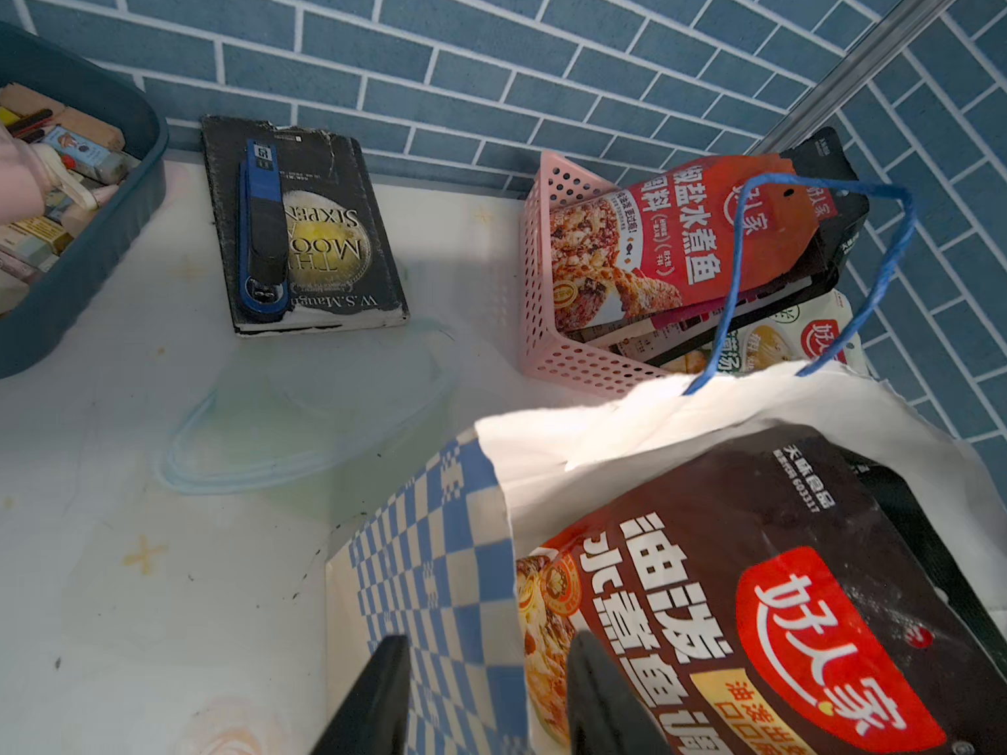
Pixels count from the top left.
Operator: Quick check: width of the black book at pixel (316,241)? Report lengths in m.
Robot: 0.148 m.
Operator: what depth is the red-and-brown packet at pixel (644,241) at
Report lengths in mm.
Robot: 455 mm.
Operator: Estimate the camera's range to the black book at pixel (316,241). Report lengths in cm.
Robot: 40.9 cm.
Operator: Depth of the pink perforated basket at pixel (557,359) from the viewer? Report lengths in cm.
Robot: 45.4 cm.
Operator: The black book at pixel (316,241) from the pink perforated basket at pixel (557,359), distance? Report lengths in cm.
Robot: 25.5 cm.
